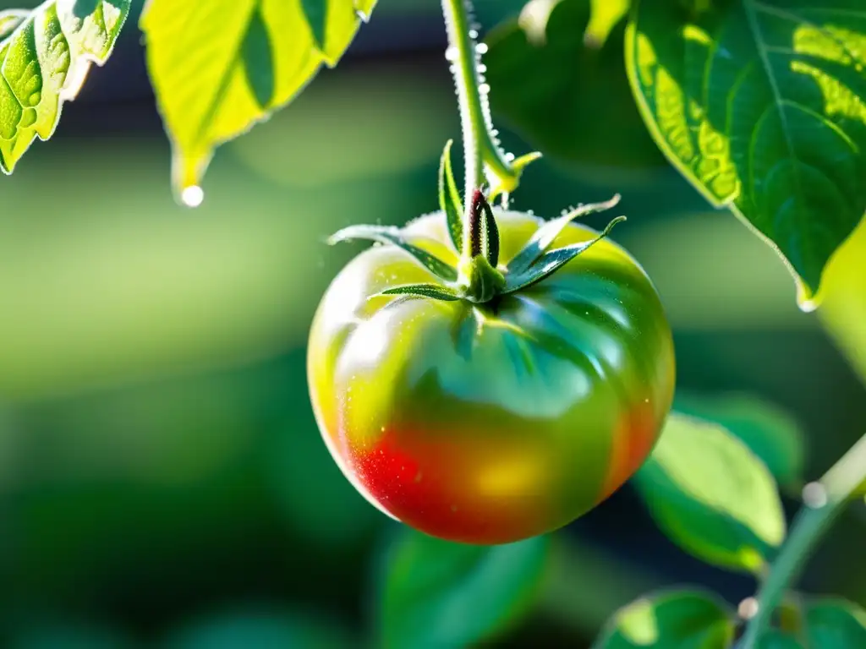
From the image, the width of the tomato @ column 490, row 386 is estimated at 6.5 centimetres.
The overall length of the tomato calyx works out to 5.5 centimetres.
The straight-line distance between the tomato calyx @ column 481, row 247 and the tomato stem @ column 475, row 222 is 0.9 centimetres.
distance from the green sepal @ column 395, row 241 to the tomato @ column 490, row 386 is roughly 3.5 centimetres
